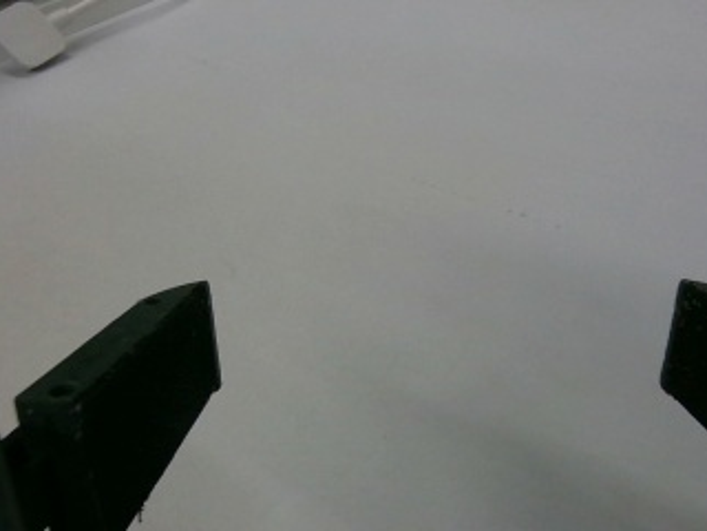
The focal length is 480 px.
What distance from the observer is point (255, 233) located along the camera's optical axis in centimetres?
20.7

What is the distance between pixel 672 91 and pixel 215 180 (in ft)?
0.752

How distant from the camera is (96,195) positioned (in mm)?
246

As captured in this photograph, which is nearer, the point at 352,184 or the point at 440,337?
the point at 440,337

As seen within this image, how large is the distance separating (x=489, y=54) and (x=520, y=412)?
0.729 ft

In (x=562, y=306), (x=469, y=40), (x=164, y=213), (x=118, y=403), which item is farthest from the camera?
(x=469, y=40)

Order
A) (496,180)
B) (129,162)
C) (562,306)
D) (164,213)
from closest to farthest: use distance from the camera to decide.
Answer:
(562,306) < (496,180) < (164,213) < (129,162)

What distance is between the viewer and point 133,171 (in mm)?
255

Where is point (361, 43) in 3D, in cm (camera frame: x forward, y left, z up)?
(31.5, -0.6, 14.6)

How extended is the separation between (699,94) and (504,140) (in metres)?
0.101

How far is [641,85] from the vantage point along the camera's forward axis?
232 mm

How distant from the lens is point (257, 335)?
0.172 metres

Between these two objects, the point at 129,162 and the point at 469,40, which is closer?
the point at 129,162

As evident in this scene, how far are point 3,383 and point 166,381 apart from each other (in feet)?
0.448

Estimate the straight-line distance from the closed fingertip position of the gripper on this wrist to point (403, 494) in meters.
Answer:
0.057

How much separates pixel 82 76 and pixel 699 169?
14.92 inches

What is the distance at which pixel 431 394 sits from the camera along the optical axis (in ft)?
0.473

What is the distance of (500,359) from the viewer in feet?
0.484

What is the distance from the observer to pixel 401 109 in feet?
0.830

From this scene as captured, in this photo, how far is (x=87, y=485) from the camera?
62 millimetres

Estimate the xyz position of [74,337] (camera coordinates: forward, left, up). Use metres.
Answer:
(0.186, 0.103, -0.027)

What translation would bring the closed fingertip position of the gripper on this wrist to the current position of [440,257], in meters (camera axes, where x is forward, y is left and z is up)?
(0.069, -0.015, 0.009)

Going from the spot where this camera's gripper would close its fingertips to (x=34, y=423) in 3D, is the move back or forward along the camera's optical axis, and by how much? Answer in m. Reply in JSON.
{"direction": "back", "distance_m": 0.051}

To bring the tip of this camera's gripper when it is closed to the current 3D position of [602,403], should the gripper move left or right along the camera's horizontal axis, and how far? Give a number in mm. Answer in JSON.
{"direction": "right", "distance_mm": 53}

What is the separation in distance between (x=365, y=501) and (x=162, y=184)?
0.181 m

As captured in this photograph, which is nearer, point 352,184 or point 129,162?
point 352,184

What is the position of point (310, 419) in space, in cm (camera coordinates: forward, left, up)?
(14.7, 1.3, -4.7)
